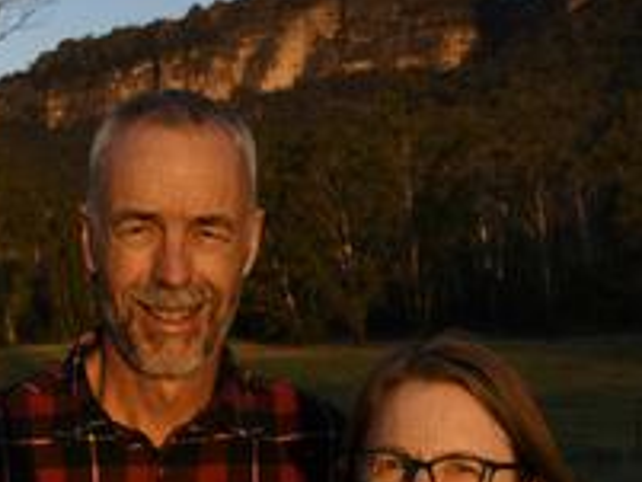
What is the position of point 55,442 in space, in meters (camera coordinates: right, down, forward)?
(-0.46, 0.35, 2.12)

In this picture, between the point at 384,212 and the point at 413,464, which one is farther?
the point at 384,212

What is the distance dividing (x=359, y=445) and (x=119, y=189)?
578mm

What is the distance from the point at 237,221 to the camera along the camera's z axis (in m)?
2.13

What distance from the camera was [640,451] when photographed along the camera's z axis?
26.1 m

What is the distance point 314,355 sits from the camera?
5507 centimetres

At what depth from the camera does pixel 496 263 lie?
6591 cm

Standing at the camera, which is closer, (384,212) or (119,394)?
(119,394)

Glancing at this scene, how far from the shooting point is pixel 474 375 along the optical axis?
193 cm

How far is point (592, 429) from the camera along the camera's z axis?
30931mm

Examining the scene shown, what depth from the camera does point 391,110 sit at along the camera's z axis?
220ft

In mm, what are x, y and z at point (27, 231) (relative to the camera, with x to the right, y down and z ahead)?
(-14235, -457, 59057)

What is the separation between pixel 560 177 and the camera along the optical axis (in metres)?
71.6

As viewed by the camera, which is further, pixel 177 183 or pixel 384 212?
pixel 384 212

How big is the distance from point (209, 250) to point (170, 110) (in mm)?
253

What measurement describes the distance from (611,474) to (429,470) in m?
21.3

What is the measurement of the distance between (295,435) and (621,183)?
197 feet

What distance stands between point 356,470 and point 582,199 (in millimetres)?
69083

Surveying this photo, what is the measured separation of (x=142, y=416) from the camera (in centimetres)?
214

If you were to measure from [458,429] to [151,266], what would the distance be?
22.4 inches

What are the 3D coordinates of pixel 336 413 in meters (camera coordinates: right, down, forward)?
(0.03, 0.33, 2.38)
